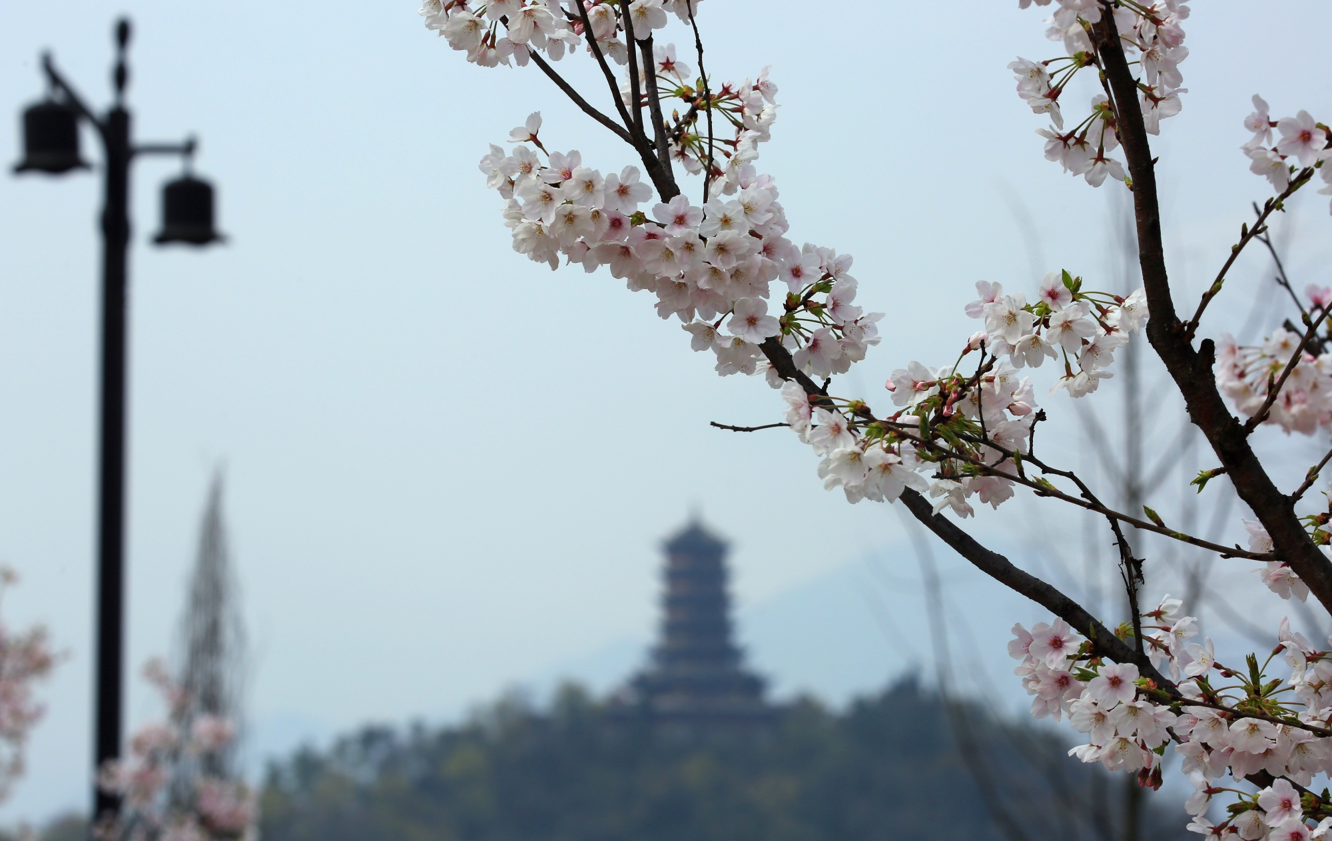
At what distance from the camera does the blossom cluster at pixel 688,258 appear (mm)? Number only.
1212
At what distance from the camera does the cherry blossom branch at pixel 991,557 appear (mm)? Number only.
1209
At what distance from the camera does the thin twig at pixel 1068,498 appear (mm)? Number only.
1179
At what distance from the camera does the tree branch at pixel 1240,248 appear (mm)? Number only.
1234
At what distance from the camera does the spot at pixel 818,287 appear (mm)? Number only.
1240
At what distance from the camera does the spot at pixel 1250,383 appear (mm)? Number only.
1650
